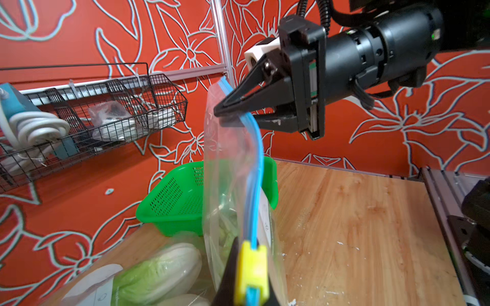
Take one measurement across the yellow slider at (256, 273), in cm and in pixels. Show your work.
Real span ~ 1.2 cm
Opposite edges: (236, 273), (268, 273)
Apparent span = 268 - 236 = 32 px
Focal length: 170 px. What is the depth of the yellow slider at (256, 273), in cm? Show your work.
Depth = focal length * real span / apparent span = 170 * 1.2 / 32 = 6.4 cm
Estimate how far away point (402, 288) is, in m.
0.296
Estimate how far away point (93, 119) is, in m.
0.389
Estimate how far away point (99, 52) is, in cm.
43.7
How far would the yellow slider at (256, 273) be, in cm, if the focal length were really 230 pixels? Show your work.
Depth = focal length * real span / apparent span = 230 * 1.2 / 32 = 8.6 cm
